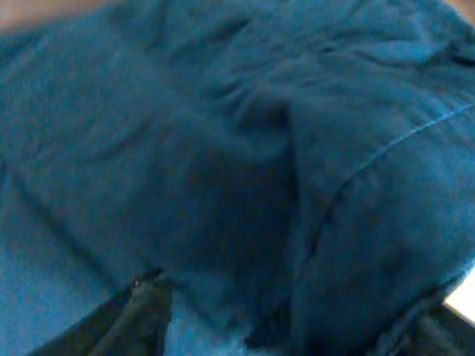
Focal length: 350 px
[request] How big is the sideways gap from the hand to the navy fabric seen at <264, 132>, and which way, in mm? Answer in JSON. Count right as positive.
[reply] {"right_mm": -5}
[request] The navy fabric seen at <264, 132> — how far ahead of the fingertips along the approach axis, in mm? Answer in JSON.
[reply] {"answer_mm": 125}
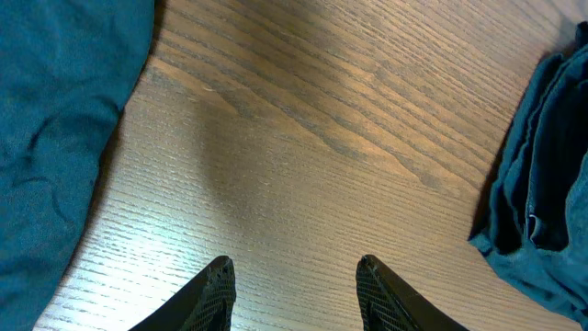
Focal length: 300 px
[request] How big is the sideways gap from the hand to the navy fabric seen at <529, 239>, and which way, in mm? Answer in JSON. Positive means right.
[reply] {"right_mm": 207}
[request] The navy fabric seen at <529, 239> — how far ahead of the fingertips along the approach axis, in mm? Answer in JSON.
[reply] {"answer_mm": 136}
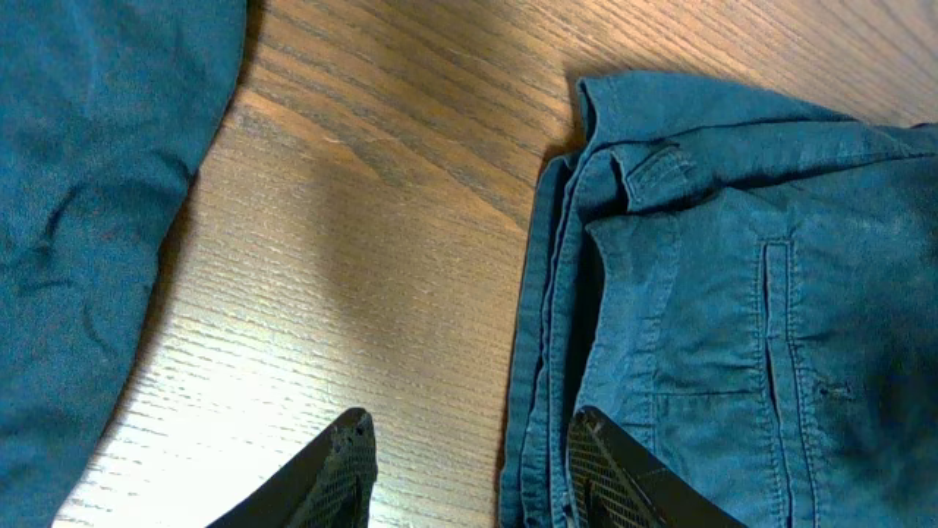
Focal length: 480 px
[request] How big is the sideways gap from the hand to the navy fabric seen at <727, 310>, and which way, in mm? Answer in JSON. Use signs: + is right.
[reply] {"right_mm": 127}
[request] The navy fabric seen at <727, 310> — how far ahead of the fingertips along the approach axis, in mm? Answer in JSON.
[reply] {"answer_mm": 131}
